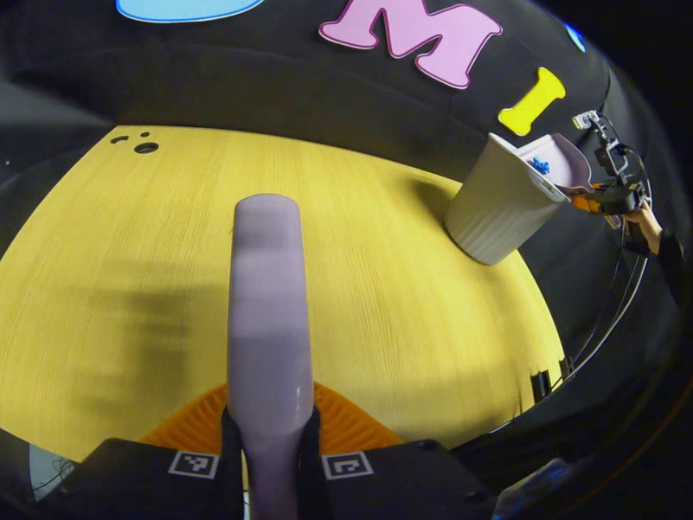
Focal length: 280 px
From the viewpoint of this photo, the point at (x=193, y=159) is 438 mm away.
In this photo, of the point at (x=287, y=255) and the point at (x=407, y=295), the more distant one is the point at (x=407, y=295).
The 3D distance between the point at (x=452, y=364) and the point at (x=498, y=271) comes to 312 mm.
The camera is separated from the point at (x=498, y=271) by 558 mm.
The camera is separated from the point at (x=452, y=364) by 350 mm.
